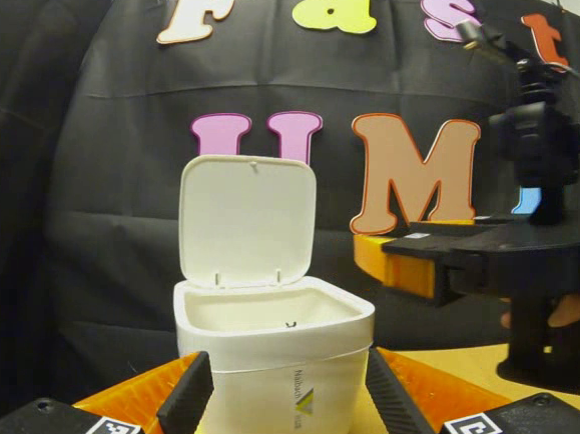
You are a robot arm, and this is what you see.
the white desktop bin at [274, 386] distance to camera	10.0 in
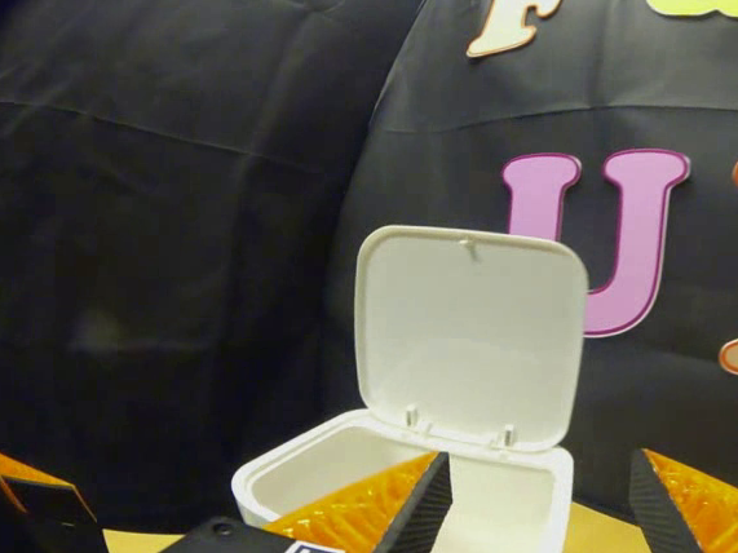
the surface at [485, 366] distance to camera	11.5 in
